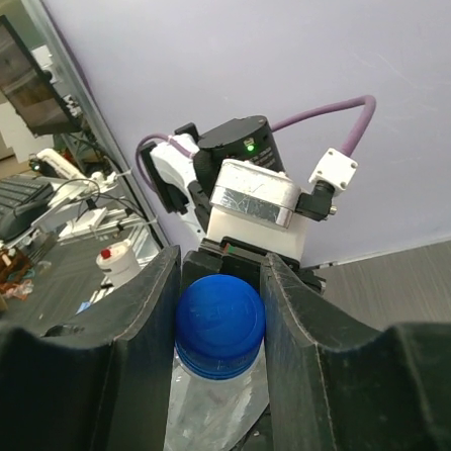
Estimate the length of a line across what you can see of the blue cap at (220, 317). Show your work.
Real span ≈ 3.2 cm
Opposite edges: (220, 275), (220, 379)
Span in pixels = 379 - 275 = 104 px
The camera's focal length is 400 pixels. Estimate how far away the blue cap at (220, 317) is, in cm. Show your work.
Depth = focal length · real span / span in pixels = 400 · 3.2 / 104 = 12.3 cm
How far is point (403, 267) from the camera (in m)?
0.79
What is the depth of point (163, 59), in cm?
76.7
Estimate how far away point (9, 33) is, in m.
0.66
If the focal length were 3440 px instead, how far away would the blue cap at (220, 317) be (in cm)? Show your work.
Depth = focal length · real span / span in pixels = 3440 · 3.2 / 104 = 105.8 cm
